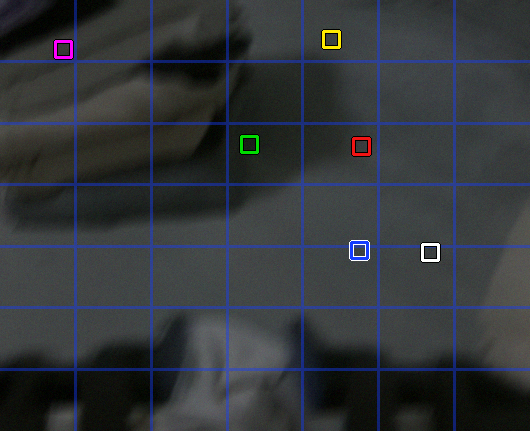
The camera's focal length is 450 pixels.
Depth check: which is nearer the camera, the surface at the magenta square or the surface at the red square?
The surface at the magenta square.

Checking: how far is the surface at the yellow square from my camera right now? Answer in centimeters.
44.3 centimetres.

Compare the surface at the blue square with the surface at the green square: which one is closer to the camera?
The surface at the blue square.

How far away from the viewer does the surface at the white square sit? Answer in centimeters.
23.0 centimetres.

